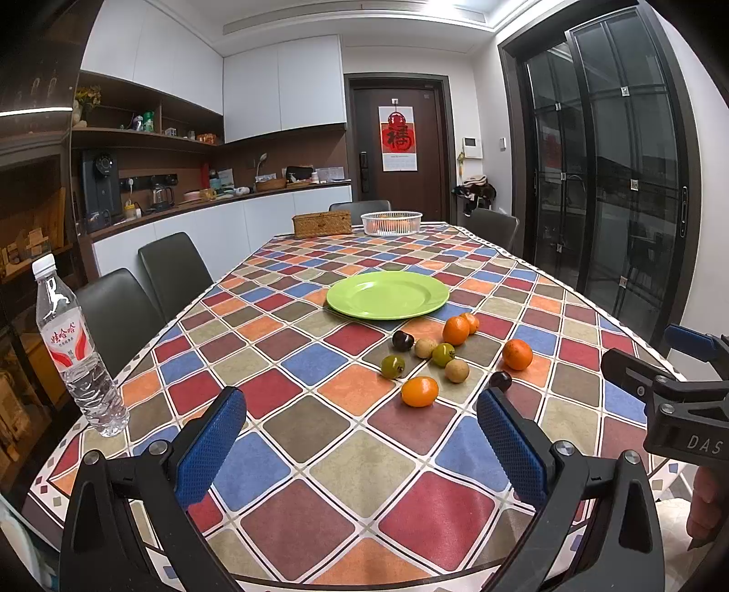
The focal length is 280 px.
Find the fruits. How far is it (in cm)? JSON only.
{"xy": [444, 355], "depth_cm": 31.6}
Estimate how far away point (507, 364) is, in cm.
31.1
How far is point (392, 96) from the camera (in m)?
2.09
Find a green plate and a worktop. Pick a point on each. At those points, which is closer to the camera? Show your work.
Green plate: at (387, 296), depth ~ 51.9 cm
Worktop: at (291, 533), depth ~ 15.1 cm
Depths: 15.1 < 51.9
Answer: worktop
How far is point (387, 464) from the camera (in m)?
0.21
